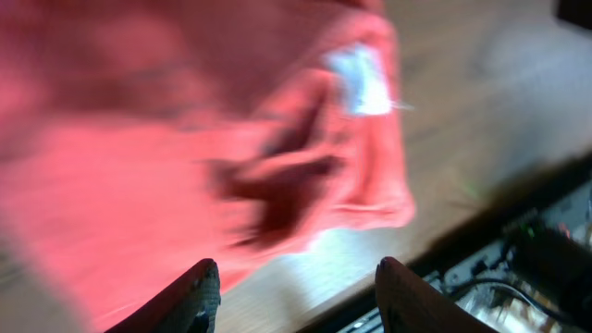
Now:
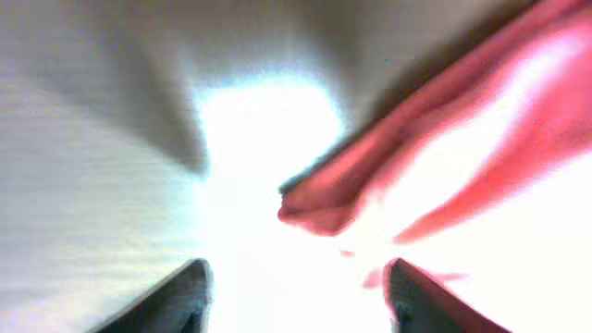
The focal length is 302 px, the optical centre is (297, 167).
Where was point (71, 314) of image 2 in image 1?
out of view
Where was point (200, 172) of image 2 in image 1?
out of view
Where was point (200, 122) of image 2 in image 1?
out of view
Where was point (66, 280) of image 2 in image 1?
out of view
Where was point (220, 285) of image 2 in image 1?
out of view
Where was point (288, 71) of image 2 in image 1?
out of view
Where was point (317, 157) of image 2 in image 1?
out of view
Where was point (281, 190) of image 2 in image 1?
out of view
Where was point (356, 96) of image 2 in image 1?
out of view
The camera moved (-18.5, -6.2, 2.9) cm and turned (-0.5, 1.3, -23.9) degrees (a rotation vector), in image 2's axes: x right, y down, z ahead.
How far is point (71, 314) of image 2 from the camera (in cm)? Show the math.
Match in image 1: out of view, so can't triangulate
Depth ~ 15.2 cm
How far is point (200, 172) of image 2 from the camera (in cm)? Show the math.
Match in image 1: out of view, so can't triangulate
Depth ~ 12.0 cm
